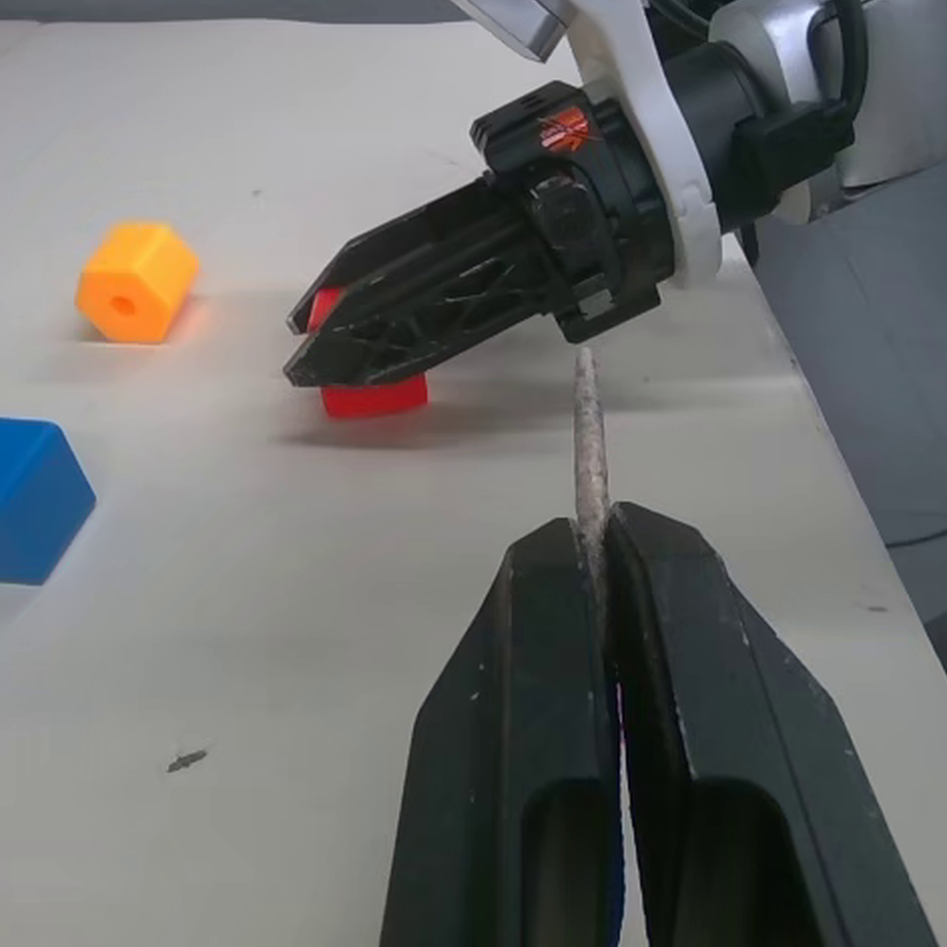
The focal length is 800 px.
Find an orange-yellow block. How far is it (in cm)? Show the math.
Location: (133, 285)
Endpoints: (107, 335), (166, 226)
Size in pixels = √((166 − 107)² + (335 − 226)²) = 124 px
Real size ≈ 4.1 cm
Distance from the camera = focal length × real size ÷ size in pixels = 800 × 4.1 ÷ 124 = 26.5 cm
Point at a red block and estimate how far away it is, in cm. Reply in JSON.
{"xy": [374, 400], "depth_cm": 23.1}
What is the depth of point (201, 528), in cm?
20.5
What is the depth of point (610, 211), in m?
0.190
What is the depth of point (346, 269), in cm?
22.5
